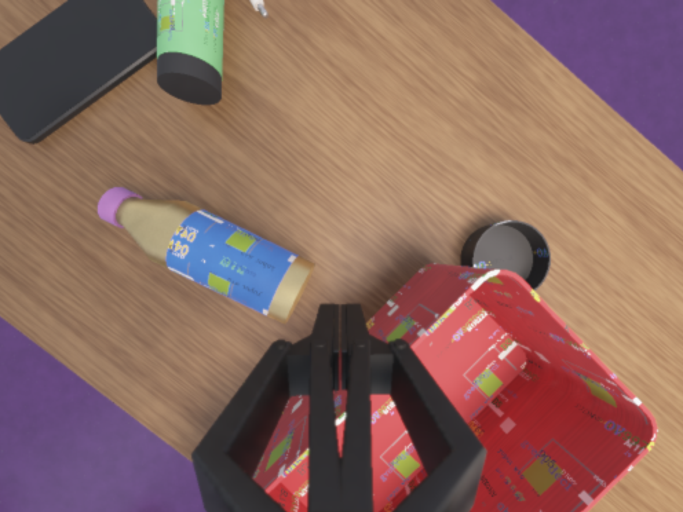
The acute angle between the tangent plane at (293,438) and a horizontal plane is 90 degrees.
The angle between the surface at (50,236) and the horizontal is 0 degrees.
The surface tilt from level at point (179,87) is 90 degrees.
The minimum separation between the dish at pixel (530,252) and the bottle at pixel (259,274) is 132 millimeters.
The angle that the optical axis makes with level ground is 89 degrees.
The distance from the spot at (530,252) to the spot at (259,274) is 238 millimeters.
